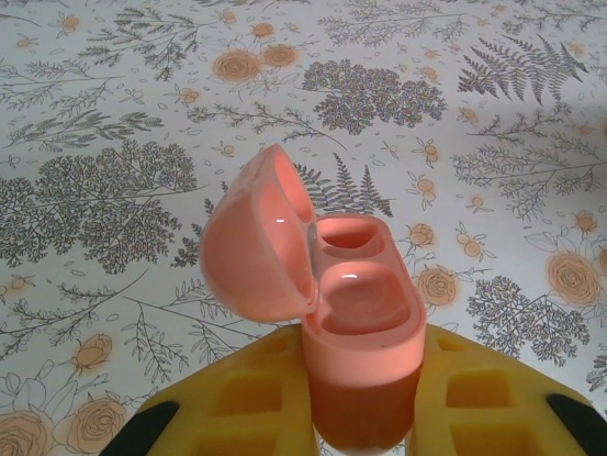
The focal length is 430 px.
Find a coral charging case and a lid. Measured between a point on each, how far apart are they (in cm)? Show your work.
Coral charging case: at (278, 264), depth ≈ 6.3 cm
Lid: at (258, 236), depth ≈ 6.2 cm
Gap across the image ≈ 0.5 cm
Depth gap = 6.3 − 6.2 = 0.1 cm
Total distance = √(gap across the image² + depth gap²) = √(0.5² + 0.1²) = 0.5 cm
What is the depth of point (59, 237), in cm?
28.0
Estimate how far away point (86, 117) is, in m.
0.333
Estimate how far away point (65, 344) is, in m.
0.247
